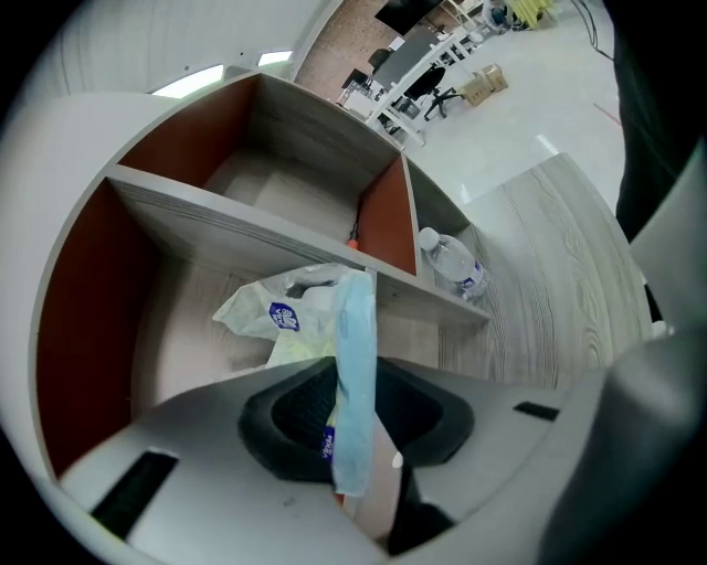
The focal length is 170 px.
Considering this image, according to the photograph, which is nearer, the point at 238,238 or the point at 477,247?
the point at 238,238

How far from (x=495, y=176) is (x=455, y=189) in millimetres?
406

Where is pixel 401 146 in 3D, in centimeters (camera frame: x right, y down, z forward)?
(80.8, -229.9, 234.4)

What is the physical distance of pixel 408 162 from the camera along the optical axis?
26.5cm

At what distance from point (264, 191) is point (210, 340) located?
0.226m

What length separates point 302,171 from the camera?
275mm

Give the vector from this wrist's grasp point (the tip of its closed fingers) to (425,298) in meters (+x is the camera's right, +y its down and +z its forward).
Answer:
(0.077, -0.031, 0.079)

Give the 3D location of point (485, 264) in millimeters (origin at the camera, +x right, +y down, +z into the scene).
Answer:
(312, -38, 337)

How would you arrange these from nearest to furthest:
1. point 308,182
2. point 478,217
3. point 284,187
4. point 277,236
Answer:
point 277,236 < point 284,187 < point 308,182 < point 478,217

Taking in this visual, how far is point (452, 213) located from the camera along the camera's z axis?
0.366 m

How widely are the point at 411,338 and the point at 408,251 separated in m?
0.211

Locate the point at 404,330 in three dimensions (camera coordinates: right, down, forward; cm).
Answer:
(9.9, 9.9, 31.3)

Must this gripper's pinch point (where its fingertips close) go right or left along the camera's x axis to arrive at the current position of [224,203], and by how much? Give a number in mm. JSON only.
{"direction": "left", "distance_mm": 83}

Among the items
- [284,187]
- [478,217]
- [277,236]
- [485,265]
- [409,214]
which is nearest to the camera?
[277,236]

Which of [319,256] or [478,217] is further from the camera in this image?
[478,217]

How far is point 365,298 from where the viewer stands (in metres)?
0.101

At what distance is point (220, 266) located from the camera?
15.9 centimetres

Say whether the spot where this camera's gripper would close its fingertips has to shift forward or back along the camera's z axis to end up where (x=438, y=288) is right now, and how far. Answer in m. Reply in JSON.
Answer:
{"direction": "forward", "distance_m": 0.070}

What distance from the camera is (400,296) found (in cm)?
18.8

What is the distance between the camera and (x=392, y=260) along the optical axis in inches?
7.87

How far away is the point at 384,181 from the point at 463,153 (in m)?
1.985

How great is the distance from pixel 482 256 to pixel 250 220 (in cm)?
45.6

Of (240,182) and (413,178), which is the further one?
(413,178)

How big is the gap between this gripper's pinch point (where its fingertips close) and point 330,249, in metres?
0.081

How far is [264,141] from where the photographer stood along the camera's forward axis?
231mm

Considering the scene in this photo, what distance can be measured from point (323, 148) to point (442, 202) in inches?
11.10

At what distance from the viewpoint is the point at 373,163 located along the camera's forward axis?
0.278 m
